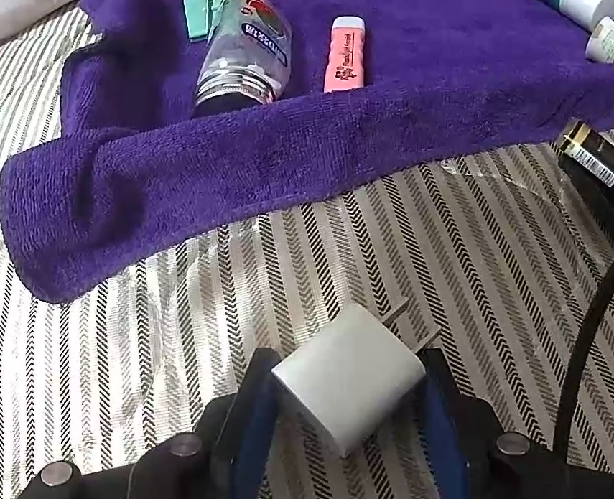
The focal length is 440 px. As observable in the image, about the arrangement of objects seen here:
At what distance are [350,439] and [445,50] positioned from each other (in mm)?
188

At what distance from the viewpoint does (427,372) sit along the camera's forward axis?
103 mm

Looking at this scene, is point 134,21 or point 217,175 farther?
point 134,21

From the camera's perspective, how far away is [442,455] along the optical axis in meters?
0.08

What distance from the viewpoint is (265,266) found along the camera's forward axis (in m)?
0.15

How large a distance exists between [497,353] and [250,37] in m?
0.14

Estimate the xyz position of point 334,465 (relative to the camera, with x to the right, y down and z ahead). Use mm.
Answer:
(6, 59, 110)

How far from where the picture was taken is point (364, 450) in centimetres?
11.2

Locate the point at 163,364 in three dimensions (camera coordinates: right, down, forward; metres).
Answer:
(-0.046, 0.036, 0.131)

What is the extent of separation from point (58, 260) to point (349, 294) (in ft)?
0.32

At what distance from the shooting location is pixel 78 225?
0.13 m

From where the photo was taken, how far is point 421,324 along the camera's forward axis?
5.16 inches

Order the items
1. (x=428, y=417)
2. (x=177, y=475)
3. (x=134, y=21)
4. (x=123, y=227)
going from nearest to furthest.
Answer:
(x=177, y=475) < (x=428, y=417) < (x=123, y=227) < (x=134, y=21)

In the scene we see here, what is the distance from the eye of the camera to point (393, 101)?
136 millimetres

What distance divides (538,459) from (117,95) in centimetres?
18.5

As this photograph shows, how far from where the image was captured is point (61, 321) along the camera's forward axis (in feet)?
0.46

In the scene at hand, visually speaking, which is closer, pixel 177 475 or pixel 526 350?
pixel 177 475

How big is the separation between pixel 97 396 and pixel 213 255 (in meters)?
0.06

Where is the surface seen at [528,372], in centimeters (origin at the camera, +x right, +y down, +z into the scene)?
(6.7, 3.8, 11.8)

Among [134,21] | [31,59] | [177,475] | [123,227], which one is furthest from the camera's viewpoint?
[31,59]

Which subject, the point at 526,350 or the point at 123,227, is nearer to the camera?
the point at 526,350

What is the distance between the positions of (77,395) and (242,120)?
104 mm

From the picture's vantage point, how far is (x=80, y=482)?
6.9cm
